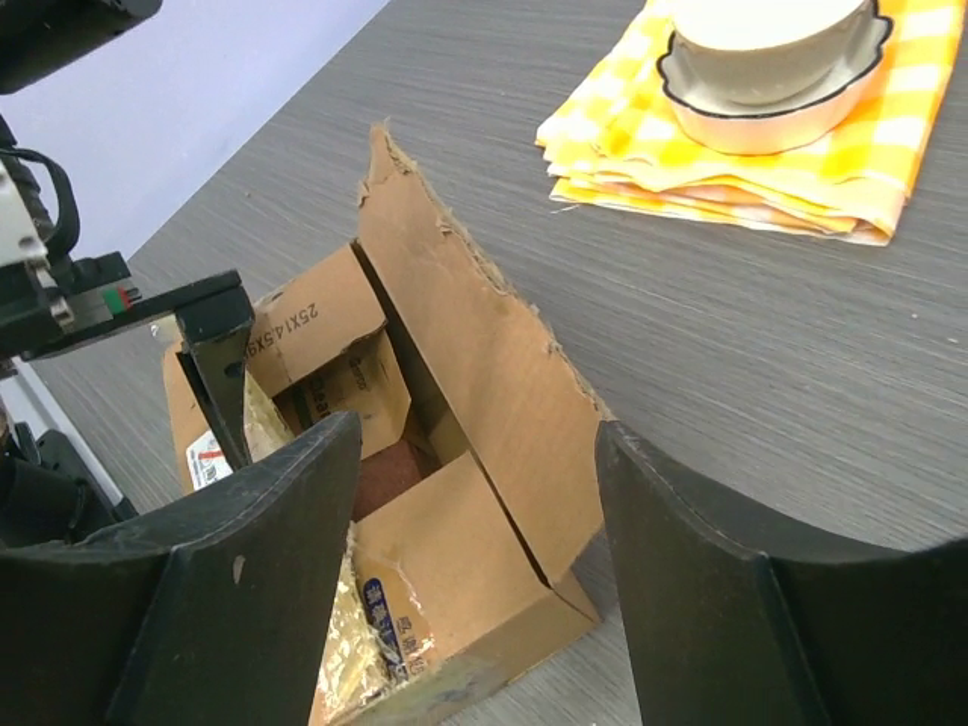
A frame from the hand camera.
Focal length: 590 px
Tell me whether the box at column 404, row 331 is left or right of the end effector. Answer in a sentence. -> Aligning the TCP with the box at column 404, row 331 requires a shift to the left.
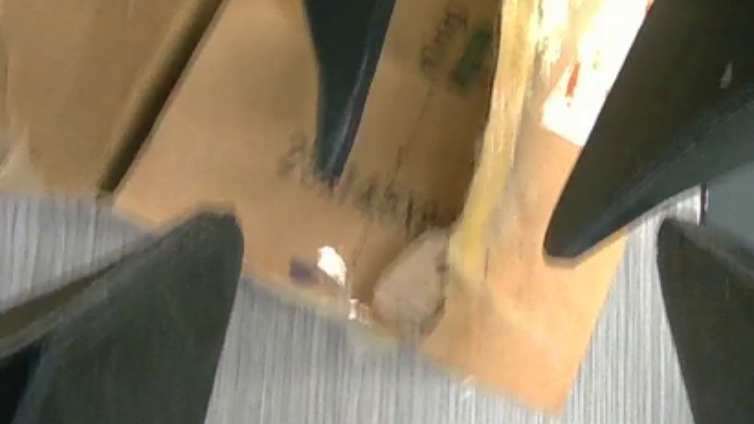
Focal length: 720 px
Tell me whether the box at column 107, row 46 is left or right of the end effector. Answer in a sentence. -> Aligning the TCP with the box at column 107, row 46 requires a shift to the left.
